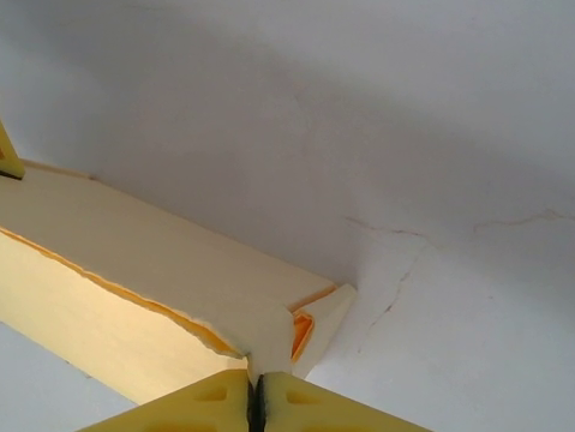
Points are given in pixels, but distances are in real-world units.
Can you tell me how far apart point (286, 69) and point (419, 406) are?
166 mm

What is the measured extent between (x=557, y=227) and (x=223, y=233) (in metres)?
0.145

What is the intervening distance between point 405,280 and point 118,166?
158 mm

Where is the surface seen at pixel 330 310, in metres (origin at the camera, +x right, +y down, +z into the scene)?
(0.016, 0.036, 0.183)

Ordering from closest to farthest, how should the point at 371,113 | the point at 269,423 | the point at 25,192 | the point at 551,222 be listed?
the point at 269,423, the point at 25,192, the point at 551,222, the point at 371,113

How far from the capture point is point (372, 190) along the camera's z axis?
0.714 feet

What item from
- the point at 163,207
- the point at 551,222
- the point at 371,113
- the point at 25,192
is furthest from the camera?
the point at 163,207

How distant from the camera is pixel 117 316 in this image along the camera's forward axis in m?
0.106

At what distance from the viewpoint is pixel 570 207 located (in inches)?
7.86

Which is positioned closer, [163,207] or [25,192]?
[25,192]

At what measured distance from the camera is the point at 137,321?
10.3cm

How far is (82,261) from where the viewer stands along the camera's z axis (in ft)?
0.371

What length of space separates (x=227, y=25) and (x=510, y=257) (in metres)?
0.173

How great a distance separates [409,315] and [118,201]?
14.2 centimetres

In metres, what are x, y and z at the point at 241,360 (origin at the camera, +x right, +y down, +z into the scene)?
(-0.009, 0.028, 0.091)

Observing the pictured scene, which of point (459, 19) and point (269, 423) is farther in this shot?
point (459, 19)

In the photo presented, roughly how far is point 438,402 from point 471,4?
0.174 m

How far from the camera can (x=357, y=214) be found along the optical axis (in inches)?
8.60

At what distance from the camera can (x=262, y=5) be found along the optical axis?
9.35 inches

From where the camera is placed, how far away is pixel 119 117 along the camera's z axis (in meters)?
0.251

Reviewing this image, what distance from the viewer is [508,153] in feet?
0.677

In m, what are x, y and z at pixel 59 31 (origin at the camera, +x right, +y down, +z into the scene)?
(-0.132, -0.107, 0.265)

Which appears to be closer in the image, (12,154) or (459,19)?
(12,154)
